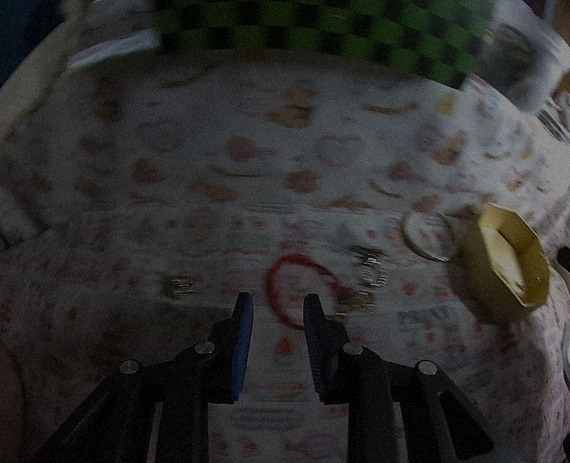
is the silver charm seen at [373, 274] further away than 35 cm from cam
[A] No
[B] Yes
[A] No
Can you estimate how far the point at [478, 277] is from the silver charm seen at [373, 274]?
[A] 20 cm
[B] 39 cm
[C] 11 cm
[C] 11 cm
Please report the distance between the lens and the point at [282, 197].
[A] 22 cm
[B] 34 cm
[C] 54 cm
[A] 22 cm
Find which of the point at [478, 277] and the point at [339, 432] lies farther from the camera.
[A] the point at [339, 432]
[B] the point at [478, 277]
[B] the point at [478, 277]
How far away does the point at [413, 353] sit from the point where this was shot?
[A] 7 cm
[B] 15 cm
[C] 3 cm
[B] 15 cm
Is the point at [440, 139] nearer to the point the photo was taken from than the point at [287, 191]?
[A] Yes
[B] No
[A] Yes
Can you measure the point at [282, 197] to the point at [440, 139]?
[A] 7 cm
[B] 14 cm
[B] 14 cm
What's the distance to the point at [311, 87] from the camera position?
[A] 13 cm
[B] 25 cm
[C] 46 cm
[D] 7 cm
[A] 13 cm
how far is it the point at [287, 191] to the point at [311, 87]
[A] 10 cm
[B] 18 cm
[A] 10 cm
